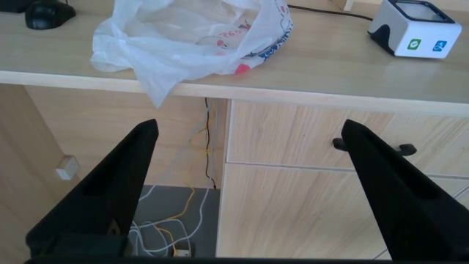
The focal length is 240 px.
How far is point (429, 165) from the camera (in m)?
0.42
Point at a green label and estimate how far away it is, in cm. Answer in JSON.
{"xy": [414, 44], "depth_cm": 40.7}
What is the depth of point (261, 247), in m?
0.65
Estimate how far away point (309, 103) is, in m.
0.32
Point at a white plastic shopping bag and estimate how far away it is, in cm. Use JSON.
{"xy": [147, 39], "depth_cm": 28.5}
